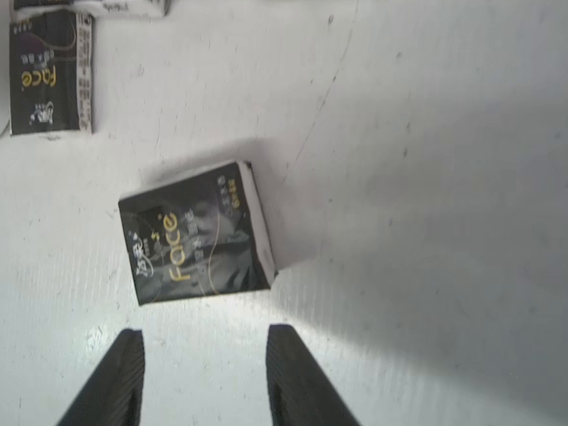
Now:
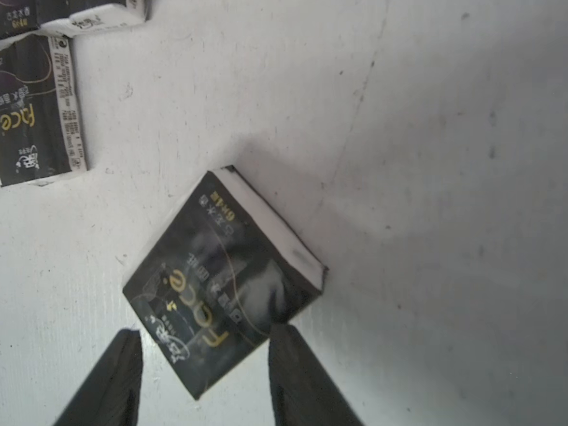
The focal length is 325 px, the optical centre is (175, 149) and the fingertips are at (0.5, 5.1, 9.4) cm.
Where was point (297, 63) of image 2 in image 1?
[280, 70]
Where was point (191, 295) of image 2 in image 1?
[175, 238]
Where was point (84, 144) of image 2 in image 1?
[93, 110]
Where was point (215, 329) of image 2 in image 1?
[181, 270]
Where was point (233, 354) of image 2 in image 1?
[186, 291]
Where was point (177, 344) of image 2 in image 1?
[146, 264]
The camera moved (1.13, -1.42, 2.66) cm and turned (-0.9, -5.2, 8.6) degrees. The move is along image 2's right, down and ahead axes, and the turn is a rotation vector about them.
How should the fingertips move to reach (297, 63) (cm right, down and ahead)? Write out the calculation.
Same point in image 1: (280, 70)
Lens distortion: small
With the camera's turn undone = (280, 70) rotated by (0.9, 5.2, -8.6) degrees = (300, 44)
Disparity in y = 44 − 63 = -19 px
Pixels from centre = 44 − 149 = -105 px
Depth = (focal length × move down − pixels from centre × move ahead) / disparity = (325 × (-1.42) − (-105) × 2.66) / (-19) = (-461.5 − (-279.3)) / (-19) = -182.2 / (-19) = 9.6 cm
Right of the camera = (x − centre x) × depth / focal length = (297 − 175) × 9.6 / 325 = 3.6 cm
Down from the camera = (y − centre y) × depth / focal length = (63 − 149) × 9.6 / 325 = -2.5 cm
Offset = (right, down, depth) − fingertips = (3.6, -2.5, 9.6) − (0.5, 5.1, 9.4) = (3.1, -7.6, 0.2) cm
Is that point where the fingertips would close? no
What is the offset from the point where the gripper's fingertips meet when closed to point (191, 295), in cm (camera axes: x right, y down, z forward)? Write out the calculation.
Same point in image 1: (175, 238)
Lens distortion: small
With the camera's turn undone = (175, 238) rotated by (0.9, 5.2, -8.6) degrees = (217, 230)
Disparity in y = 230 − 295 = -65 px
Pixels from centre = 230 − 149 = 81 px
Depth = (focal length × move down − pixels from centre × move ahead) / disparity = (325 × (-1.42) − 81 × 2.66) / (-65) = (-461.5 − 215.46) / (-65) = -676.96 / (-65) = 10.4 cm
Right of the camera ≈ 0.5 cm
Down from the camera ≈ 4.4 cm
Offset = (right, down, depth) − fingertips = (0.5, 4.4, 10.4) − (0.5, 5.1, 9.4) = (0.0, -0.7, 1.0) cm
Is that point where the fingertips would close? maybe
